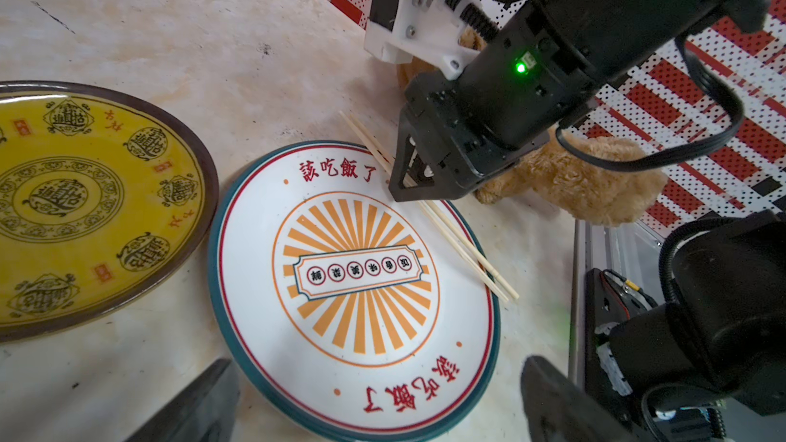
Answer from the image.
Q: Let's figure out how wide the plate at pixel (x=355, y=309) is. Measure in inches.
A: Somewhere near 7.1 inches.
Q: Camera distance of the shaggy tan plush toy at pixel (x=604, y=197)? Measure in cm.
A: Maybe 26.0 centimeters.
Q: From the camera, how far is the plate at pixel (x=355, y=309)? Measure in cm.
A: I'd say 20.6 centimeters.
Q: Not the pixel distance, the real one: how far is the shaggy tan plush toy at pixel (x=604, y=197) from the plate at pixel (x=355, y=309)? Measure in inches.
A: roughly 8.4 inches
